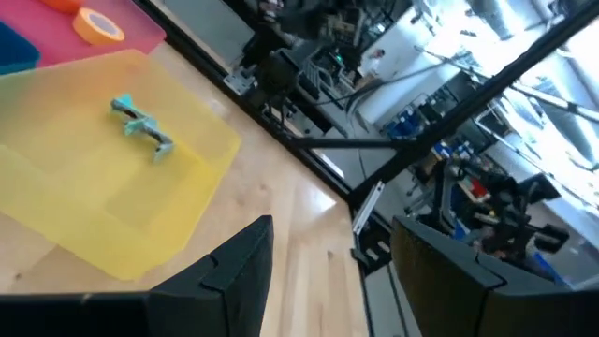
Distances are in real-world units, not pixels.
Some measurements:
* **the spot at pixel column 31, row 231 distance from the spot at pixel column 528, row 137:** 16.7 ft
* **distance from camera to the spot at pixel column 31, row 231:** 0.8 ft
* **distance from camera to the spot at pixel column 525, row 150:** 13.5 ft
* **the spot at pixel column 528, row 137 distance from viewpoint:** 13.4 ft
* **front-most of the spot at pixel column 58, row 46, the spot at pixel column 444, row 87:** The spot at pixel column 58, row 46
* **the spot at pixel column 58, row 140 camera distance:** 1.0 ft
